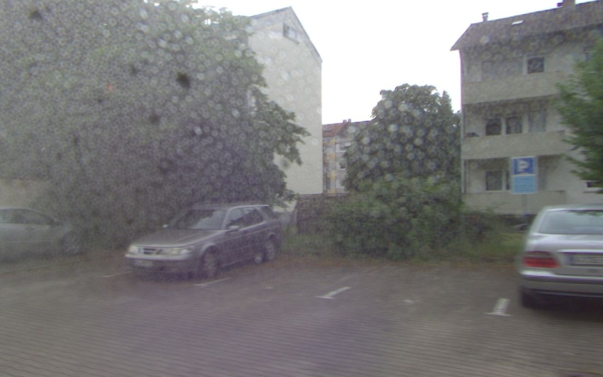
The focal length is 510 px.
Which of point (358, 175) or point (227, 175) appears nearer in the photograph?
point (227, 175)

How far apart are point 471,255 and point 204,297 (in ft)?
22.0

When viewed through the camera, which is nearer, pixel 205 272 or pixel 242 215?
pixel 205 272

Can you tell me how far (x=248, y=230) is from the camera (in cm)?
1171

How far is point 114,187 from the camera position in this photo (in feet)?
52.7

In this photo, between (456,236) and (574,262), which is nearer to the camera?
(574,262)

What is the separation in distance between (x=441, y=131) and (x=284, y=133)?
42.8 metres

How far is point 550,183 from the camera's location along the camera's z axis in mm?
27585

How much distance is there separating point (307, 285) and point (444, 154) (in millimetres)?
44564

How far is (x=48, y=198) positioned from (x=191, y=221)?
7.49 meters

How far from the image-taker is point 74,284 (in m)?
9.44

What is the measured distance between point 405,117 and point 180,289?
153 feet

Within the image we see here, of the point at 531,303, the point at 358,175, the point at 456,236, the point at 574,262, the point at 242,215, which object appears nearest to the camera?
the point at 574,262

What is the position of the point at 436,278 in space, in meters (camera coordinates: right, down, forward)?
(2.51, 1.64, 9.97)

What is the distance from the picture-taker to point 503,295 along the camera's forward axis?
841 centimetres

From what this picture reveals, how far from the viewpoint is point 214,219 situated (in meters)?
13.2

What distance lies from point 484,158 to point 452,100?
2724 centimetres

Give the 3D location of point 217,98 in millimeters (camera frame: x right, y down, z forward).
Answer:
(-2413, -2476, 14572)

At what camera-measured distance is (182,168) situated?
1510cm

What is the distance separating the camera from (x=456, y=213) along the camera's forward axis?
1320 centimetres

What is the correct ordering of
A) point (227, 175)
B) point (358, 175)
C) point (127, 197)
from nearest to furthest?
point (227, 175) → point (127, 197) → point (358, 175)

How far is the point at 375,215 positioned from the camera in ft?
43.9

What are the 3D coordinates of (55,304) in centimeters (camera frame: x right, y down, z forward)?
(-385, 174, 760)
